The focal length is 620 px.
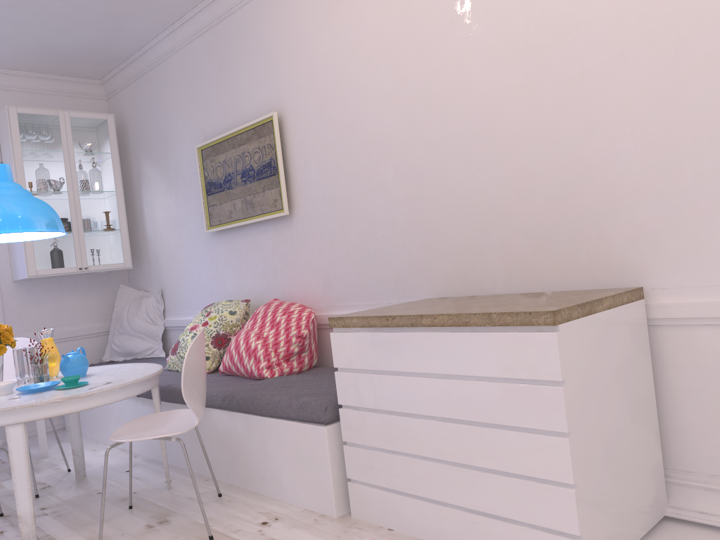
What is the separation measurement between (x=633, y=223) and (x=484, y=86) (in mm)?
900

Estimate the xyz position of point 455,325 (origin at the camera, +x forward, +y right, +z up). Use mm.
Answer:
(2125, 325, -190)

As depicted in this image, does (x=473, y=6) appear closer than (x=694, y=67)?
No

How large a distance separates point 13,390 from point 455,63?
261 centimetres

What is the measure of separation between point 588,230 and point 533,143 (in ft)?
1.44

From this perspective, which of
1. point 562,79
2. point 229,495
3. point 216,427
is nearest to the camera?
point 562,79

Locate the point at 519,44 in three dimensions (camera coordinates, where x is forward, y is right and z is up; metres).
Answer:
(2.63, 0.67, 0.95)

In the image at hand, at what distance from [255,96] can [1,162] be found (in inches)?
59.6

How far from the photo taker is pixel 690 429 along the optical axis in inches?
89.5

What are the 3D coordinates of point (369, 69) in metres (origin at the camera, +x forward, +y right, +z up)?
(3.26, 0.05, 1.05)

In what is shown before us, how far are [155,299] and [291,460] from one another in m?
2.89

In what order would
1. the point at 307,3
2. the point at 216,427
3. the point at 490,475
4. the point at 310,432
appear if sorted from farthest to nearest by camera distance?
the point at 307,3 > the point at 216,427 > the point at 310,432 > the point at 490,475

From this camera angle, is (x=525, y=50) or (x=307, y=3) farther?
(x=307, y=3)

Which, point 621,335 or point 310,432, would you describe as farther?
point 310,432

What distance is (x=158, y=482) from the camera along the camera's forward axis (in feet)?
11.1

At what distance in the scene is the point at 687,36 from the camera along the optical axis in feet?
7.09

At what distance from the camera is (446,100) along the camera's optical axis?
9.58 ft

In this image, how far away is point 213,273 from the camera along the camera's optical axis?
15.0 ft

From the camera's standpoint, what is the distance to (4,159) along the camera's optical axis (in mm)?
4840

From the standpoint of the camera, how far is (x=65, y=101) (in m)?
5.37

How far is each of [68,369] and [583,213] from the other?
259 cm

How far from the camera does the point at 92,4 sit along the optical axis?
13.3ft

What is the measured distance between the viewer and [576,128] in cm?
248
